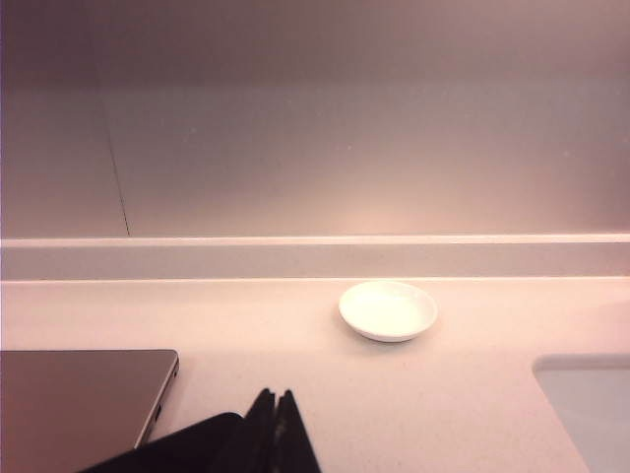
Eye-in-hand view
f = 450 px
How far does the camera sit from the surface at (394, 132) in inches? 20.1 inches
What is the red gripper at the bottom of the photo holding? The gripper is black, not red, and it doesn't appear to be holding anything.
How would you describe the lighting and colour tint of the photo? Soft, with a pinkish tint and darker top
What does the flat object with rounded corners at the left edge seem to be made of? It seems to be made of metal.
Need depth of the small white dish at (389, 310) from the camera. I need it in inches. 19.6 inches
